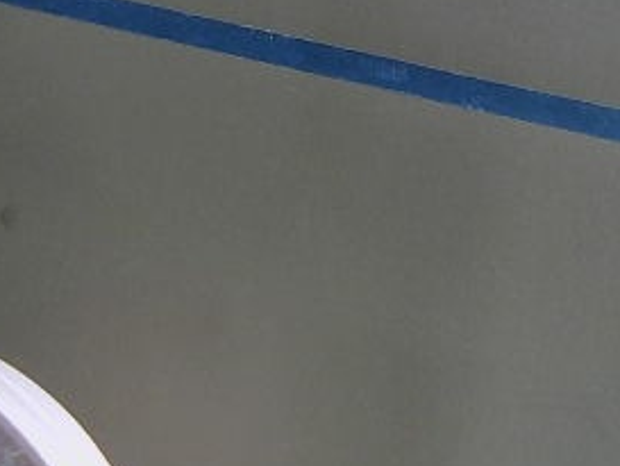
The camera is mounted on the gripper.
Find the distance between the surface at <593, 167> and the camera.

The depth is 0.326 meters.

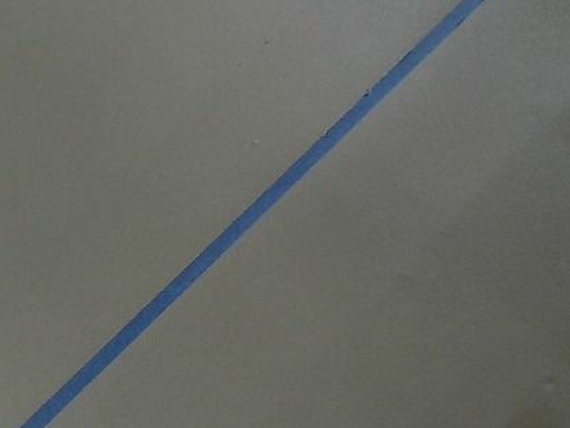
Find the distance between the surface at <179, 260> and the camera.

The depth is 0.339 meters.

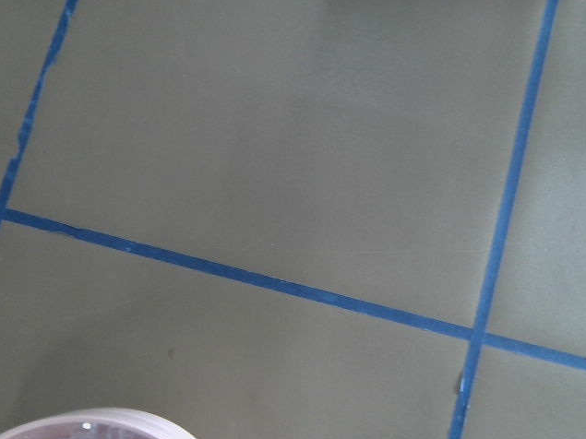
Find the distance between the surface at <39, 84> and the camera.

The depth is 0.360 meters.

